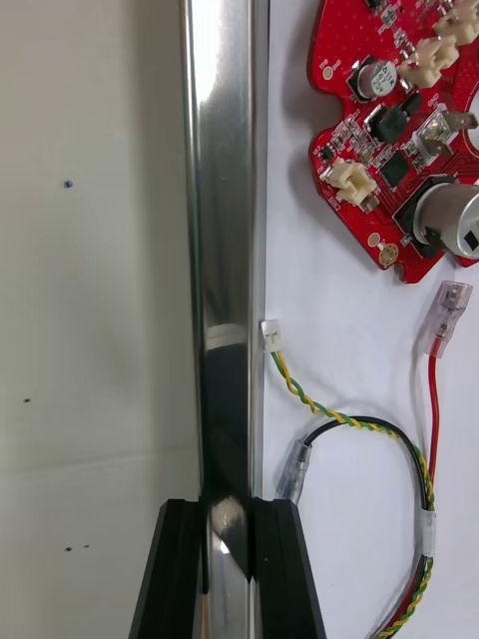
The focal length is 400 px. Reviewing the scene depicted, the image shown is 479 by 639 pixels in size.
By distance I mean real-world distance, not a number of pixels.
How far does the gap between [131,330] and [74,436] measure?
41 mm

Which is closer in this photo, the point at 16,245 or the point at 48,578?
the point at 16,245

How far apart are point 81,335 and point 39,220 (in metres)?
0.035

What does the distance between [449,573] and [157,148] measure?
221 millimetres

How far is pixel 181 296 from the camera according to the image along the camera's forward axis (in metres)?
0.118

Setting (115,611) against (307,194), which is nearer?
(307,194)

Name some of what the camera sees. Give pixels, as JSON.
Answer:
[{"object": "round red circuit board", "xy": [399, 129]}]

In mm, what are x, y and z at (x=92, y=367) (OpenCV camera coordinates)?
(-43, 15, 121)

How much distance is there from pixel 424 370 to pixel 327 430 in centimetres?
4.2

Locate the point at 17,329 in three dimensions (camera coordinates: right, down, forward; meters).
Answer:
(-0.062, 0.003, 0.113)

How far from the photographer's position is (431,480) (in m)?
0.161

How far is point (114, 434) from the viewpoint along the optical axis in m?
0.130

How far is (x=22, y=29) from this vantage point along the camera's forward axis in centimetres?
9.1

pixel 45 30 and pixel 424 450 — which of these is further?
pixel 424 450

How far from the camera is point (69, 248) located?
109mm

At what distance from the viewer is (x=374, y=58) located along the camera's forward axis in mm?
104

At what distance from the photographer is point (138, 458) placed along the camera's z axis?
0.440ft

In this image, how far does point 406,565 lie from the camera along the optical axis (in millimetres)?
173
